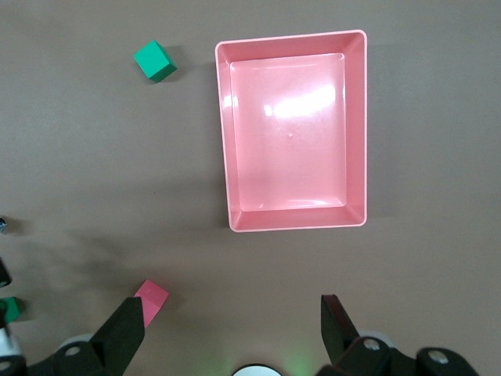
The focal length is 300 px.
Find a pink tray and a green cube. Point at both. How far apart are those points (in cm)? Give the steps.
Pink tray: at (293, 92), depth: about 58.2 cm
Green cube: at (152, 58), depth: about 53.5 cm
Gap in the image plane: about 26.0 cm
Depth gap = 58.2 - 53.5 = 4.7 cm
Total distance = sqrt(gap in the image plane^2 + depth gap^2) = sqrt(26.0^2 + 4.7^2) = 26.4 cm
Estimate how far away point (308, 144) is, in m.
0.601
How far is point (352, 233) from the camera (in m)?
0.635
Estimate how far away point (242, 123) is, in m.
0.601
